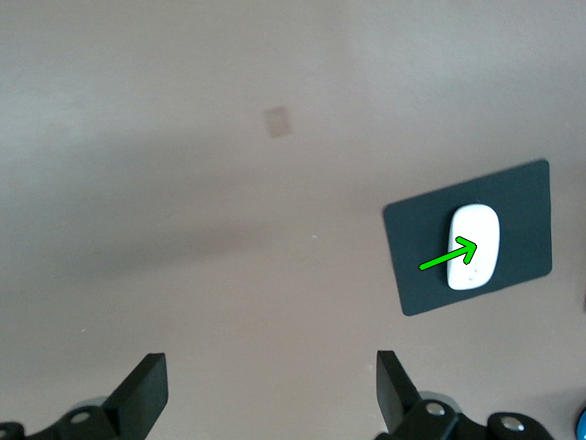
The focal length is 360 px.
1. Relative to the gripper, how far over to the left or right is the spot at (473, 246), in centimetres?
22.4 cm to the right.
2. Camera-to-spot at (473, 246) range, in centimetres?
42.5 cm.
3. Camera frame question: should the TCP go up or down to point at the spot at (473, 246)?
Up.
